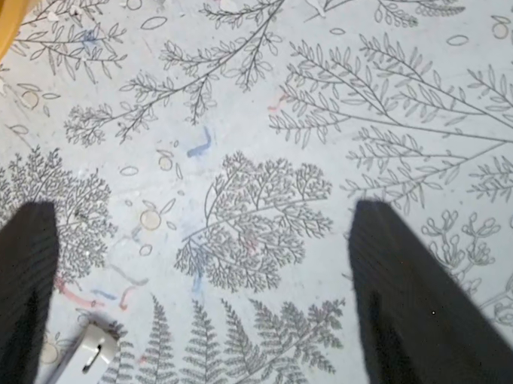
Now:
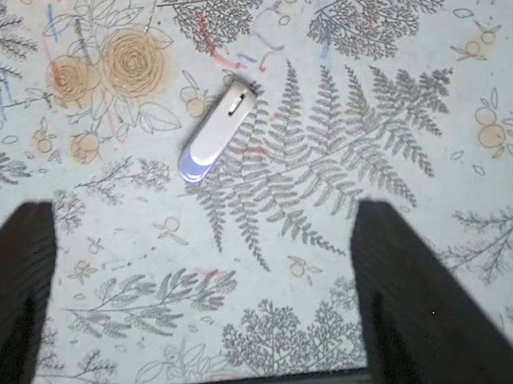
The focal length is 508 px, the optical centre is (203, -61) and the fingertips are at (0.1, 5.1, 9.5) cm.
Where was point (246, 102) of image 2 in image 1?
[105, 351]
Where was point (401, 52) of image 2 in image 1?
[286, 282]
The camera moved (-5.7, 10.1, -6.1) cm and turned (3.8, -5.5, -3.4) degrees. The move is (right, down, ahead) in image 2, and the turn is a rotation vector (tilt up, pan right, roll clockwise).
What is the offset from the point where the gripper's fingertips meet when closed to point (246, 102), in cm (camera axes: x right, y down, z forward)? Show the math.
Match in image 1: (105, 351)
Lens distortion: small
With the camera's turn undone = (105, 351) rotated by (-3.8, 5.5, 3.4) degrees = (124, 397)
Disparity in y = 397 - 102 = 295 px
Pixels from centre = 397 - (-61) = 458 px
Depth = (focal length · move down - pixels from centre · move ahead) / disparity = (508 · 10.1 - 458 · (-6.1)) / 295 = (5130.8 - (-2793.8)) / 295 = 7924.6 / 295 = 26.9 cm
Right of the camera ≈ 2.3 cm
Down from the camera ≈ 8.0 cm
From the fingertips = (right, down, depth) - fingertips = (2.3, 8.0, 26.9) - (0.1, 5.1, 9.5) = (2.2, 2.9, 17.4) cm
Between the fingers? no
